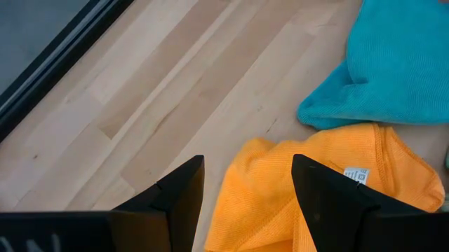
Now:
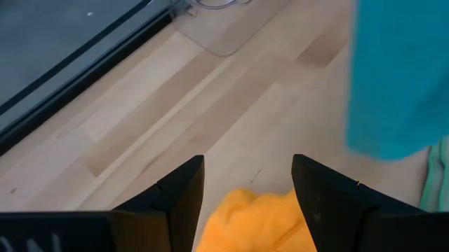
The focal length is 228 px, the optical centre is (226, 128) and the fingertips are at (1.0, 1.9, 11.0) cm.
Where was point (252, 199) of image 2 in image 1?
[270, 146]
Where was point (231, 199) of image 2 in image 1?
[248, 149]
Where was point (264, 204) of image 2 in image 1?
[283, 150]
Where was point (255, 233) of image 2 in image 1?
[275, 179]
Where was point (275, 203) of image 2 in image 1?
[295, 148]
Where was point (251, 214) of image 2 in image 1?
[270, 161]
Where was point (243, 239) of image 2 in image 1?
[263, 185]
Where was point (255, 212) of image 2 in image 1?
[274, 159]
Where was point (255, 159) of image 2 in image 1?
[270, 108]
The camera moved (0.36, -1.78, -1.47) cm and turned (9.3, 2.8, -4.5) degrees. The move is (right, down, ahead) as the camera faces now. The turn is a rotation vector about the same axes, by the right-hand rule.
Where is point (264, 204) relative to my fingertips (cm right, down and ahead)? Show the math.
In image 1: (283, 150)
Lens distortion: small
Without the rotation = (283, 150) rotated by (-9.3, -2.8, 4.5) degrees = (269, 192)
Shift in y = 192 - 204 = -12 px
Pixels from centre = 192 - 128 = 64 px
Depth = (focal length · move down - pixels from centre · move ahead) / shift = (228 · (-1.78) - 64 · (-1.47)) / (-12) = (-405.84 - (-94.08)) / (-12) = -311.76 / (-12) = 26.0 cm
Right of the camera = (x - centre x) · depth / focal length = (264 - 226) · 26.0 / 228 = 4.3 cm
Down from the camera = (y - centre y) · depth / focal length = (204 - 128) · 26.0 / 228 = 8.7 cm
Offset = (right, down, depth) - fingertips = (4.3, 8.7, 26.0) - (1.0, 1.9, 11.0) = (3.3, 6.8, 15.0) cm
Would the fingertips close on that exact spot? no
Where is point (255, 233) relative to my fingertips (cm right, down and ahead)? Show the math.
In image 1: (275, 179)
Lens distortion: small
Without the rotation = (275, 179) rotated by (-9.3, -2.8, 4.5) degrees = (260, 222)
Shift in y = 222 - 233 = -11 px
Pixels from centre = 222 - 128 = 94 px
Depth = (focal length · move down - pixels from centre · move ahead) / shift = (228 · (-1.78) - 94 · (-1.47)) / (-11) = (-405.84 - (-138.18)) / (-11) = -267.66 / (-11) = 24.3 cm
Right of the camera ≈ 3.1 cm
Down from the camera ≈ 11.4 cm
Offset = (right, down, depth) - fingertips = (3.1, 11.4, 24.3) - (1.0, 1.9, 11.0) = (2.1, 9.5, 13.3) cm
Would the fingertips close on that exact spot? no
